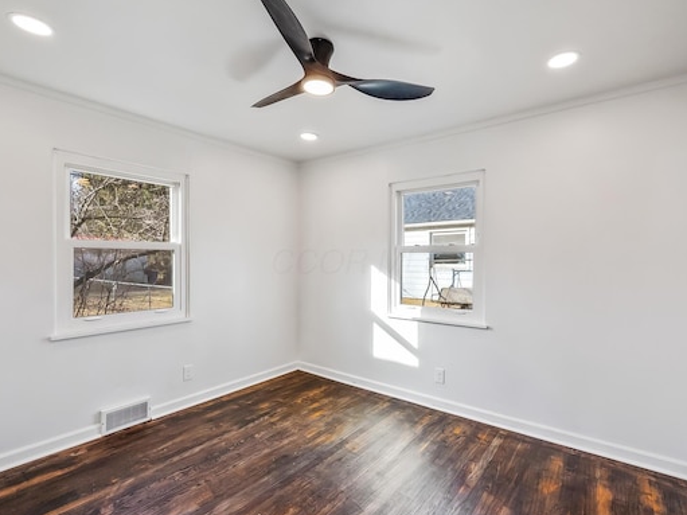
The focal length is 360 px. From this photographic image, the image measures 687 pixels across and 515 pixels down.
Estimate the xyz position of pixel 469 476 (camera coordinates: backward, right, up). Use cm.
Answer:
(-220, 79, -136)

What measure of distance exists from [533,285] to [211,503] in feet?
8.34

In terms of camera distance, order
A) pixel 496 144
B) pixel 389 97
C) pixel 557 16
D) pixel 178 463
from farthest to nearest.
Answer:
pixel 496 144 > pixel 178 463 > pixel 389 97 > pixel 557 16

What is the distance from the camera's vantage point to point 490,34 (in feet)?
5.94

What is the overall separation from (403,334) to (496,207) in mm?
1428

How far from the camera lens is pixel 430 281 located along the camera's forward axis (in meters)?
3.39

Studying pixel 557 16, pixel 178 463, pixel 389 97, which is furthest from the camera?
pixel 178 463

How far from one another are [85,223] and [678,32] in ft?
12.6

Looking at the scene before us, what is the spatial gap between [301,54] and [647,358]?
274cm

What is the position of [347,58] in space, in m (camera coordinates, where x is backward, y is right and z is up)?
(-2.08, 0.03, 1.14)

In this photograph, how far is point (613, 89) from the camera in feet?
7.65

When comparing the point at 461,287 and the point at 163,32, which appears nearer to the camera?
the point at 163,32

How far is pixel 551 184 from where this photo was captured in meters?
2.62

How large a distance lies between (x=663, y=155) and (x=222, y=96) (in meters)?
2.92

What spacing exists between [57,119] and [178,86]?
91 cm

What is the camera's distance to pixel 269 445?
2.60 metres

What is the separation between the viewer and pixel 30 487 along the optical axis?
85.5 inches

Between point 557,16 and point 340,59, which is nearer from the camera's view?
point 557,16

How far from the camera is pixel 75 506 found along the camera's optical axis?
78.9 inches

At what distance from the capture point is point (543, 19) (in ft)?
5.52

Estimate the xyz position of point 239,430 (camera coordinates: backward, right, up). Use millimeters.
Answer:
(-2827, -793, -1345)

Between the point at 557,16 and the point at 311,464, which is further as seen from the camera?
the point at 311,464

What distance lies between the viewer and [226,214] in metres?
3.60
